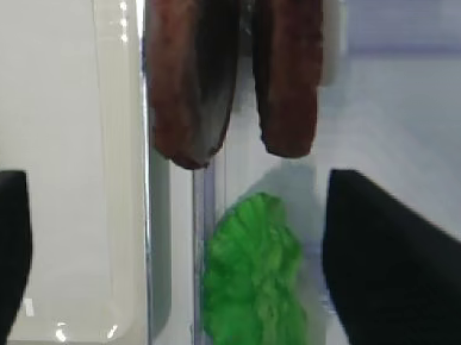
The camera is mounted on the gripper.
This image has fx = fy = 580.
tool tip to the patties (mm):
70
